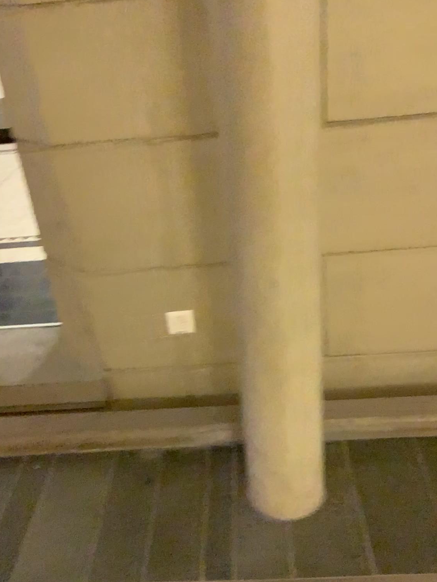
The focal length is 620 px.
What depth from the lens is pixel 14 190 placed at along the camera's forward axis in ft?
15.0

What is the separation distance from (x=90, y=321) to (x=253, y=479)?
79cm

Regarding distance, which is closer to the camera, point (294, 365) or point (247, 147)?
point (247, 147)

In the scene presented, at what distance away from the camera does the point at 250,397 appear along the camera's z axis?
159 cm

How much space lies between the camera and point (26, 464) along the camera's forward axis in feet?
6.56

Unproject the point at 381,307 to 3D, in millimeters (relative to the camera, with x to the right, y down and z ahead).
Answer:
(540, 54, 2060)

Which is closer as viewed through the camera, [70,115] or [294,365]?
[294,365]

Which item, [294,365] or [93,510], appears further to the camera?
[93,510]

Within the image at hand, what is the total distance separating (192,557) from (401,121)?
1.33 m

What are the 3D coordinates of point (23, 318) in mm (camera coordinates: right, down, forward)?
(-938, 135, 2959)

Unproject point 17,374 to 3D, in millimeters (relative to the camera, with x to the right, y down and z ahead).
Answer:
(-751, 311, 2294)

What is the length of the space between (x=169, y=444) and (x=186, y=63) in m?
1.16

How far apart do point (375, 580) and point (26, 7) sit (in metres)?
1.75

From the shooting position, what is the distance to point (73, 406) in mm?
2253

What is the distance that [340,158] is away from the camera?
6.03ft

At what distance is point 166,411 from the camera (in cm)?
217

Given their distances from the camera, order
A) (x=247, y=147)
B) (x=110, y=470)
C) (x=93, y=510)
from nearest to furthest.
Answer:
(x=247, y=147), (x=93, y=510), (x=110, y=470)

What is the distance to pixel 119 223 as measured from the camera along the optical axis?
1952mm

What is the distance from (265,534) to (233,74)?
117cm

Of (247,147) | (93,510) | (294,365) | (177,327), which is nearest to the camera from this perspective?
(247,147)

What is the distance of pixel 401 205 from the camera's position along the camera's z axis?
189 centimetres

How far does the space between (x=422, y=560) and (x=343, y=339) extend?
78 cm

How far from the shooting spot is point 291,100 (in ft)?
3.92
